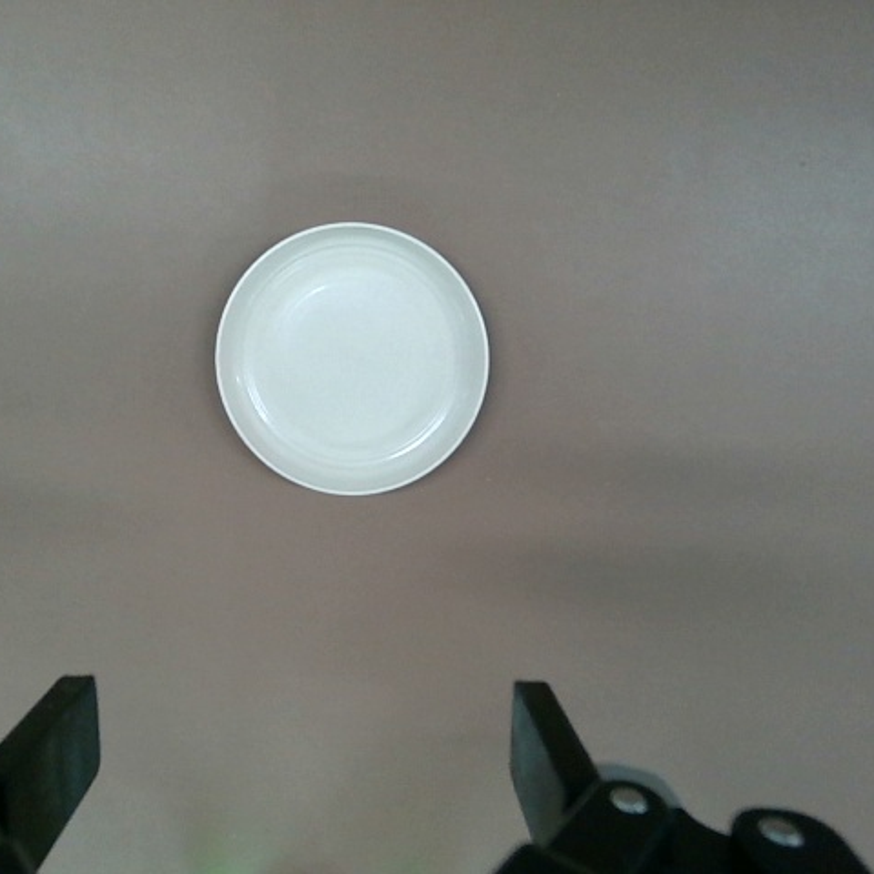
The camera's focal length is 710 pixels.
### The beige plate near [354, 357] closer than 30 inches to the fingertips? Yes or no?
Yes.

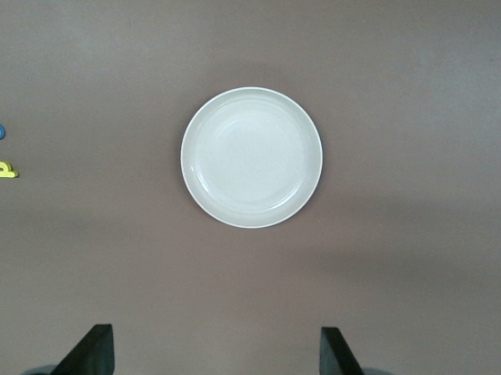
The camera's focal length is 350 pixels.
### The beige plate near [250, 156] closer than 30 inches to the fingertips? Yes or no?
Yes.

